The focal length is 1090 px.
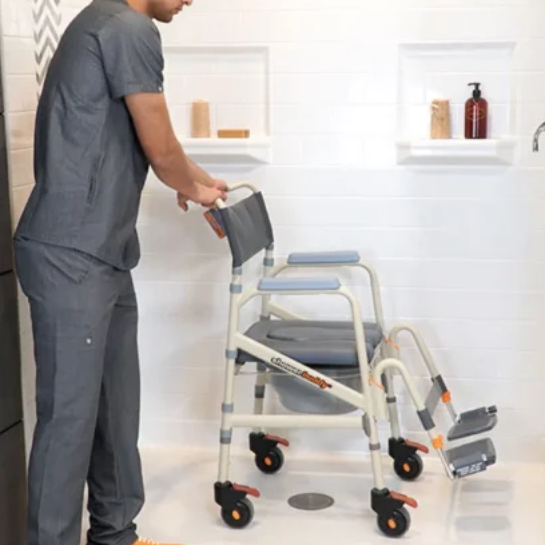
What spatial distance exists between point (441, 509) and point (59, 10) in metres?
1.84

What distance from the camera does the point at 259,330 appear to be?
332 centimetres

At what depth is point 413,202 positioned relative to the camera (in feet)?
11.6

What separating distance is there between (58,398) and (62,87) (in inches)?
28.0

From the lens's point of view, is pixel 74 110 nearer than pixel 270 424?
Yes

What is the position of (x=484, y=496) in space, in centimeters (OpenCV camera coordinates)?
(65, 68, 333)

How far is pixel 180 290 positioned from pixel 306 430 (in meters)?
0.64

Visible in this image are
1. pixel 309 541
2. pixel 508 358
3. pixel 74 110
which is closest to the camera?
pixel 74 110

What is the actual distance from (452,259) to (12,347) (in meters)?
1.46

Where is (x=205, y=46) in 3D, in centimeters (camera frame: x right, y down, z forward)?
(-22, -74, 356)

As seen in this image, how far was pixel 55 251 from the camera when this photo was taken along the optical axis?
8.20 feet

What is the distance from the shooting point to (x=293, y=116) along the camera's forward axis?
355 cm

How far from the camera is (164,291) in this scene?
148 inches

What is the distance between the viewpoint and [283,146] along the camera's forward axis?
3569 mm

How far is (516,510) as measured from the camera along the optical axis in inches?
127

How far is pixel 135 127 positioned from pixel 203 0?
3.80ft

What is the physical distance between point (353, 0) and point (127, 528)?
1746mm

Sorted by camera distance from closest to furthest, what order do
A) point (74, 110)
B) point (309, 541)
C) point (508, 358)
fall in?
point (74, 110)
point (309, 541)
point (508, 358)

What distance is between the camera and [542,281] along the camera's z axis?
3.50 meters

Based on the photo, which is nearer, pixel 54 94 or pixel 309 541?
pixel 54 94

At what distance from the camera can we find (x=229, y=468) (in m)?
3.29

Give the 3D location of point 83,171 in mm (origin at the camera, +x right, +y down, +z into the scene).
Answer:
(-431, -230, 2496)
